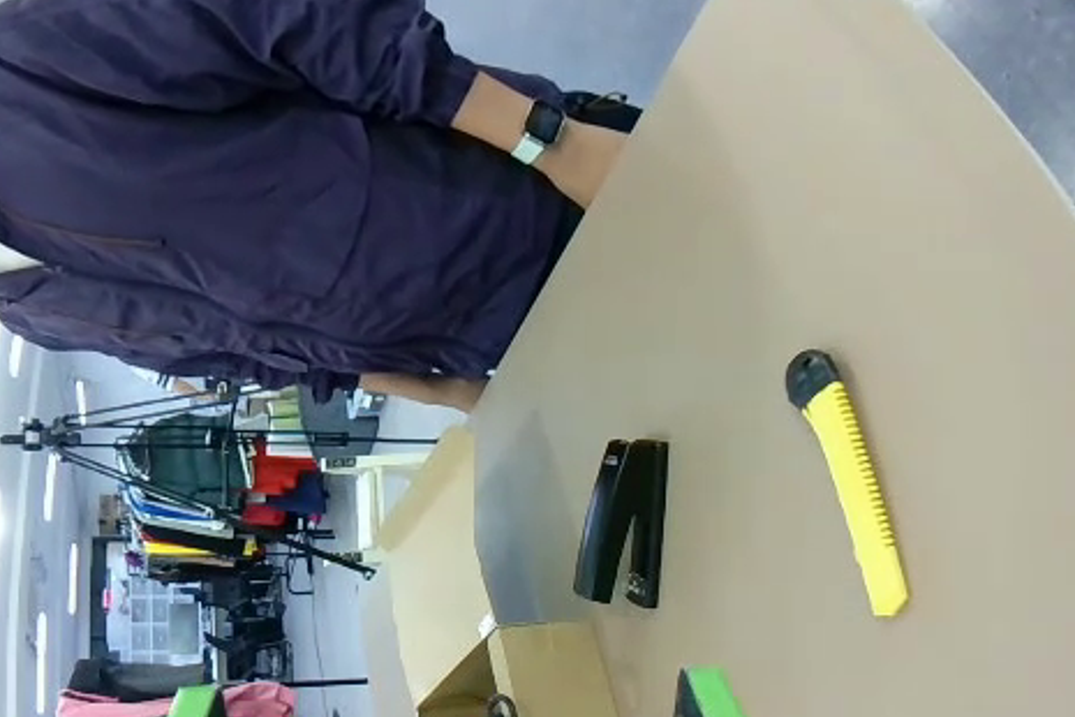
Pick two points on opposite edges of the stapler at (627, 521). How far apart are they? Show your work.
Actual span ≈ 5.6 cm
Endpoints: (585, 518), (664, 524)
Span in the image = √((664 − 585)² + (524 − 518)²) = 79 px
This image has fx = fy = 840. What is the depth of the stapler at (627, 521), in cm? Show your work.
Depth = focal length × actual span / span in the image = 840 × 5.6 / 79 = 59.5 cm
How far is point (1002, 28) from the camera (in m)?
1.03
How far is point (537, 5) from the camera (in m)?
2.49
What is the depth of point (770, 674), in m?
0.46
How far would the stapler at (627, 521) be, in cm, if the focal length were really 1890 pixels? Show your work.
Depth = focal length × actual span / span in the image = 1890 × 5.6 / 79 = 134.0 cm
